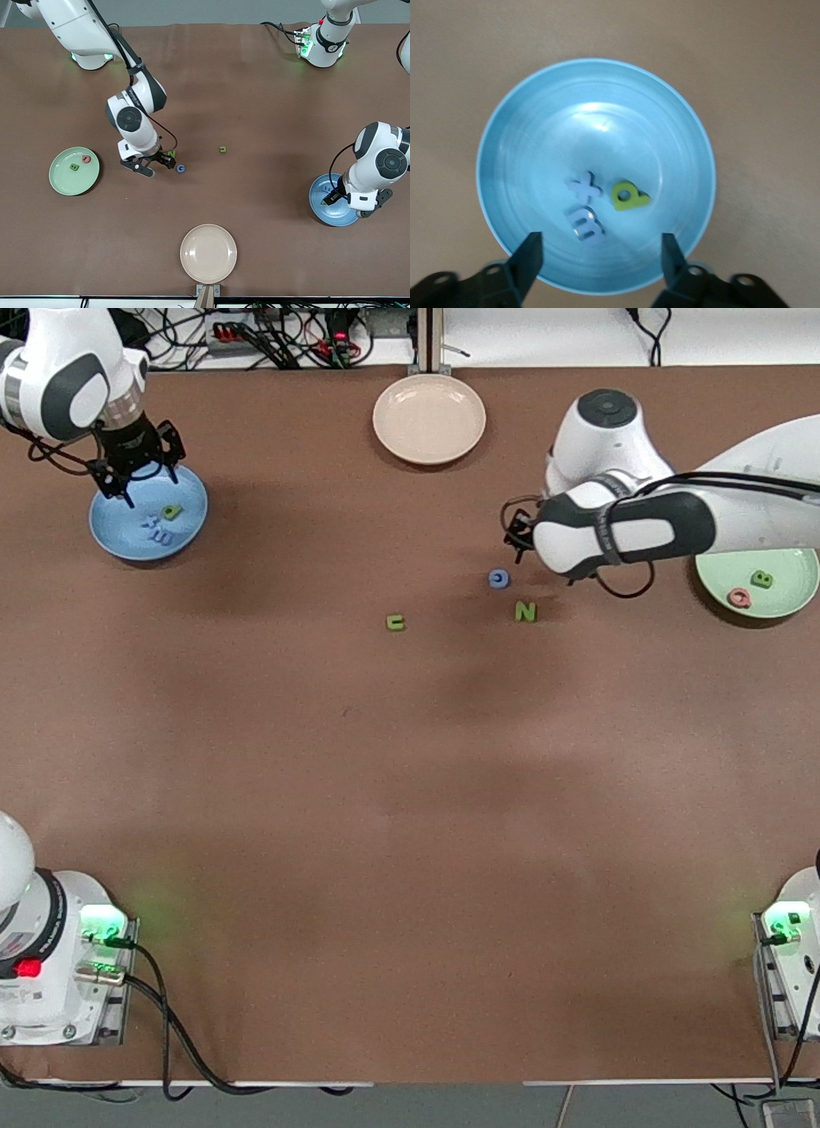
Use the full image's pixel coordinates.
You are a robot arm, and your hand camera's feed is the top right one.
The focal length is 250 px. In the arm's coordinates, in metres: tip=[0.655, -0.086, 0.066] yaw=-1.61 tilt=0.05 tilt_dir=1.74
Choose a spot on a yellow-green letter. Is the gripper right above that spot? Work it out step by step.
Yellow-green letter: pixel (630, 197)
Going straight down, the gripper lands at: (609, 217)
Offset right in the picture ≈ 0.020 m
Offset up in the picture ≈ 0.021 m
Picture right, in the arm's axes = (cos(yaw), sin(yaw)) = (cos(-1.61), sin(-1.61)) = (-0.039, -0.999)
Picture up, in the arm's axes = (-sin(yaw), cos(yaw)) = (0.999, -0.039)
Move = offset right × picture right + offset up × picture up = 0.020 × (-0.039, -0.999) + 0.021 × (0.999, -0.039) = (0.020, -0.021) m
New position = tip + move = (0.655, -0.086) + (0.020, -0.021) = (0.675, -0.107) m
Length of the move = √(0.020² + (-0.021)²) = 0.029 m
Lined up (within 0.02 m)? 0.029 ≥ 0.02, so no
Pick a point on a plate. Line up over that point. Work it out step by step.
Plate: pixel (596, 68)
Going straight down, the gripper lands at: (609, 217)
Offset right in the picture ≈ -0.006 m
Offset up in the picture ≈ 0.130 m
Picture right, in the arm's axes = (cos(yaw), sin(yaw)) = (cos(-1.61), sin(-1.61)) = (-0.039, -0.999)
Picture up, in the arm's axes = (-sin(yaw), cos(yaw)) = (0.999, -0.039)
Move = offset right × picture right + offset up × picture up = -0.006 × (-0.039, -0.999) + 0.130 × (0.999, -0.039) = (0.130, 0.001) m
New position = tip + move = (0.655, -0.086) + (0.130, 0.001) = (0.785, -0.085) m
Length of the move = √(0.130² + 0.001²) = 0.130 m
Lined up already (within 0.02 m)? 0.130 ≥ 0.02, so no
